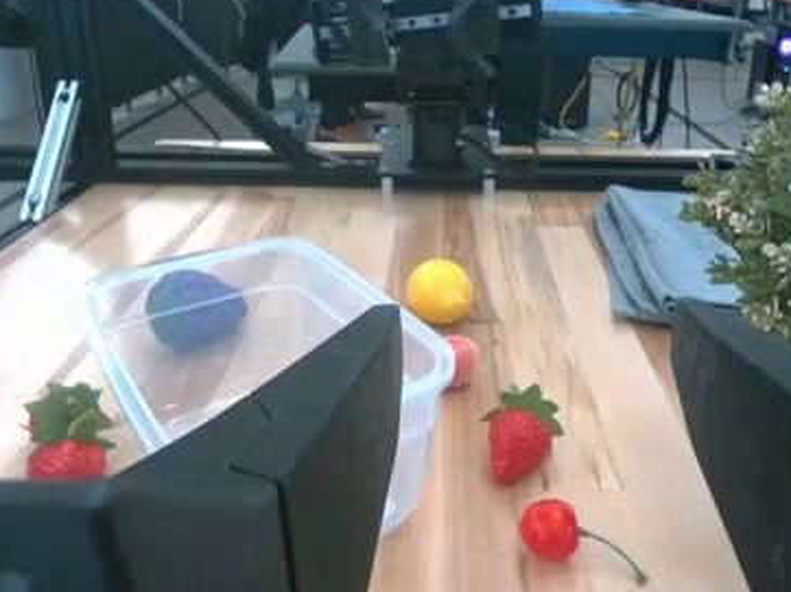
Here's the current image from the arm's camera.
If the photo were a map with north at the top, would the strawberry seen at (525, 424) be north of the cherry seen at (549, 529)?
Yes.
In OpenGL-style texture coordinates with v = 0 at the bottom of the image, which has the smaller v, the cherry seen at (549, 529) or the strawberry seen at (525, 424)?
The cherry.
Measuring x from the photo's centre, increasing to the left, is the strawberry seen at (525, 424)'s horizontal error negative or positive?
Negative.
